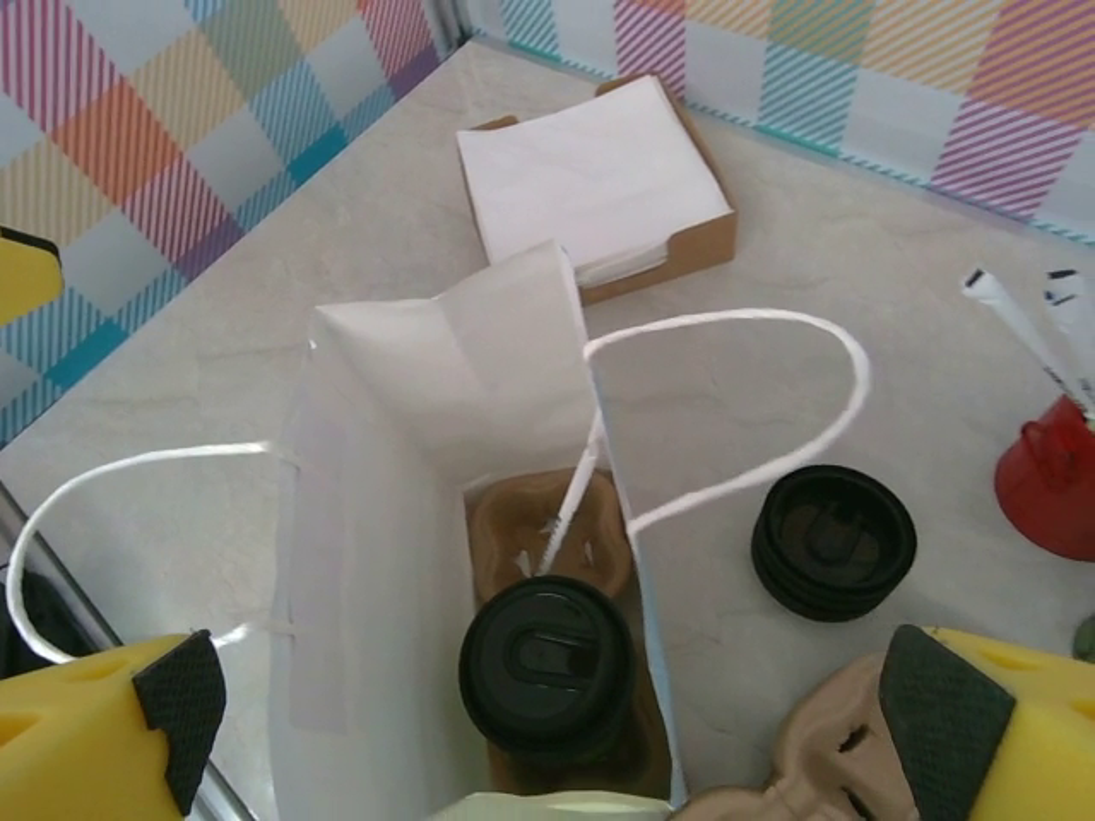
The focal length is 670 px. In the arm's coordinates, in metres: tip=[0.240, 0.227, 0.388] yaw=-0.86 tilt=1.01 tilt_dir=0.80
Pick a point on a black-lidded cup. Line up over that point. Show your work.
Black-lidded cup: at (544, 659)
Going straight down, the gripper lands at: (633, 778)
Error right in the picture ~ -0.035 m
Error up in the picture ~ 0.048 m
Picture right, in the arm's axes = (cos(yaw), sin(yaw)) = (cos(-0.86), sin(-0.86)) = (0.652, -0.758)
Picture up, in the arm's axes = (-sin(yaw), cos(yaw)) = (0.758, 0.652)
Move = error right * picture right + error up * picture up = -0.035 * (0.652, -0.758) + 0.048 * (0.758, 0.652) = (0.014, 0.058) m
Goal = tip + move = (0.240, 0.227) + (0.014, 0.058) = (0.254, 0.285) m
Length of the move = sqrt(0.014**2 + 0.058**2) = 0.060 m
Already lined up (within 0.02 m)? 0.060 >= 0.02, so no
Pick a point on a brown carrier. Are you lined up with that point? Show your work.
Brown carrier: at (529, 515)
Going straight down, the gripper lands at: (633, 778)
Error right in the picture ~ -0.063 m
Error up in the picture ~ 0.173 m
Picture right, in the arm's axes = (cos(yaw), sin(yaw)) = (cos(-0.86), sin(-0.86)) = (0.652, -0.758)
Picture up, in the arm's axes = (-sin(yaw), cos(yaw)) = (0.758, 0.652)
Move = error right * picture right + error up * picture up = -0.063 * (0.652, -0.758) + 0.173 * (0.758, 0.652) = (0.090, 0.161) m
Goal = tip + move = (0.240, 0.227) + (0.090, 0.161) = (0.330, 0.388) m
Length of the move = sqrt(0.090**2 + 0.161**2) = 0.184 m
Lined up (within 0.02 m)? 0.184 >= 0.02, so no
